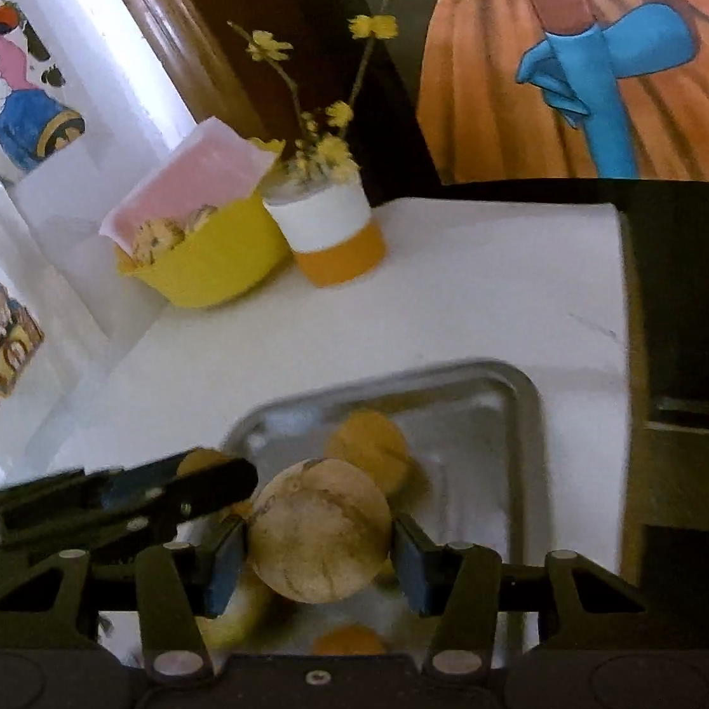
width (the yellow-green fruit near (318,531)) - 41 millimetres
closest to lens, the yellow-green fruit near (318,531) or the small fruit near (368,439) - the yellow-green fruit
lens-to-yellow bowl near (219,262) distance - 404 millimetres
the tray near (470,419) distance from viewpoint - 253 millimetres
